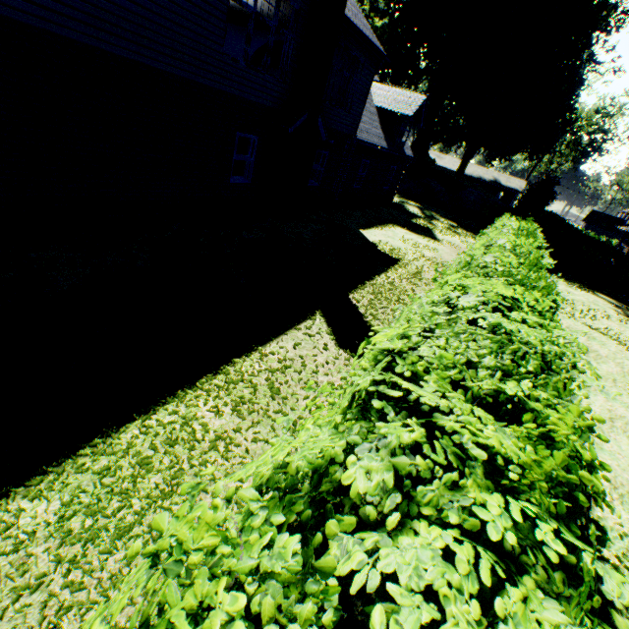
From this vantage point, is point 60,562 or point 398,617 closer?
point 398,617

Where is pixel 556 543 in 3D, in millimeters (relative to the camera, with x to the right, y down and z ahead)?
(1250, 1184, 1623)

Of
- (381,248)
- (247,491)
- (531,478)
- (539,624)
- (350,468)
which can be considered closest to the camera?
(247,491)

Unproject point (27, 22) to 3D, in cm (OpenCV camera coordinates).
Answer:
(-507, -516, 555)

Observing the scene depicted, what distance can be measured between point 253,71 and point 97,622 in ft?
39.8

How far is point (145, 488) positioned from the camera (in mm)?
3375

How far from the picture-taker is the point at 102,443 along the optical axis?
3590 millimetres

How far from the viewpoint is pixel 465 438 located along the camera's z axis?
2205 millimetres

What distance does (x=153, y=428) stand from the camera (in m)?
3.94

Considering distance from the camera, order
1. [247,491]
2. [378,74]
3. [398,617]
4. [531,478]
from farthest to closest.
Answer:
[378,74] > [531,478] > [247,491] > [398,617]

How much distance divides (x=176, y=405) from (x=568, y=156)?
88849 millimetres

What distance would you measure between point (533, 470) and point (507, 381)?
1047mm

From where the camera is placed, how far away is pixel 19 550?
2.72 m

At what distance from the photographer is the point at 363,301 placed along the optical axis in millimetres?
8703

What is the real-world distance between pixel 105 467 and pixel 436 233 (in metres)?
20.8

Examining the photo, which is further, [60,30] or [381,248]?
[381,248]

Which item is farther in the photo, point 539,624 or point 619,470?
point 619,470

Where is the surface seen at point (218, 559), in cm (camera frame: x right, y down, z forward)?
(-42, 107, 137)

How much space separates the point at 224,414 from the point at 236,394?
0.37 meters

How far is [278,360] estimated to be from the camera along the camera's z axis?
564 centimetres

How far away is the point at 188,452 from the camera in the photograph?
379 cm

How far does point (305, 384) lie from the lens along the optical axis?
17.7 ft

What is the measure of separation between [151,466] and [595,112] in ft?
276
